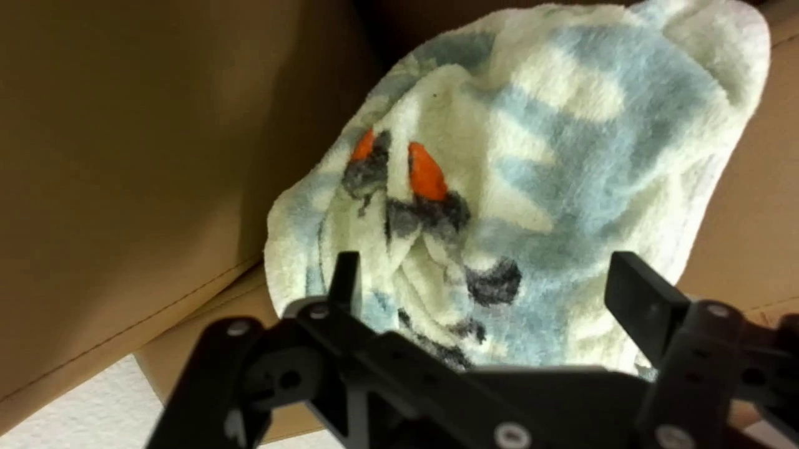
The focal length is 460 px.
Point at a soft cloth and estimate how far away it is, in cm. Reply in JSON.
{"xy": [581, 156], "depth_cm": 16.5}
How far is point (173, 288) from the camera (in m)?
0.22
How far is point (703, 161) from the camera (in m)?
0.16
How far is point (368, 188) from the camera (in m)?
0.21
